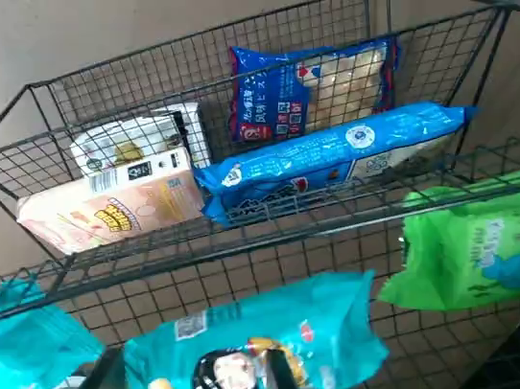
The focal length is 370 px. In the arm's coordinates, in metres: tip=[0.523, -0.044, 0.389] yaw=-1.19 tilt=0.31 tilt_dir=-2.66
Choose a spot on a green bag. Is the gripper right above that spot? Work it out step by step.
Green bag: at (461, 263)
Where the gripper would land: (198, 346)
Error right in the picture ≈ 0.099 m
Error up in the picture ≈ 0.046 m
Picture right, in the arm's axes = (cos(yaw), sin(yaw)) = (cos(-1.19), sin(-1.19)) = (0.372, -0.928)
Picture up, in the arm's axes = (-sin(yaw), cos(yaw)) = (0.928, 0.372)
Move = error right × picture right + error up × picture up = 0.099 × (0.372, -0.928) + 0.046 × (0.928, 0.372) = (0.080, -0.075) m
Target = tip + move = (0.523, -0.044) + (0.080, -0.075) = (0.603, -0.119) m
Length of the move = √(0.080² + (-0.075)²) = 0.110 m
Lined up (within 0.02 m)? 0.110 ≥ 0.02, so no
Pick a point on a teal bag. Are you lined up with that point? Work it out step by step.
Teal bag: at (246, 369)
Where the gripper would land: (198, 346)
Error right in the picture ≈ 0.021 m
Error up in the picture ≈ -0.005 m
Picture right, in the arm's axes = (cos(yaw), sin(yaw)) = (cos(-1.19), sin(-1.19)) = (0.372, -0.928)
Picture up, in the arm's axes = (-sin(yaw), cos(yaw)) = (0.928, 0.372)
Move = error right × picture right + error up × picture up = 0.021 × (0.372, -0.928) + (-0.005) × (0.928, 0.372) = (0.003, -0.021) m
Target = tip + move = (0.523, -0.044) + (0.003, -0.021) = (0.526, -0.065) m
Length of the move = √(0.003² + (-0.021)²) = 0.021 m
Lined up (within 0.02 m)? 0.021 ≥ 0.02, so no
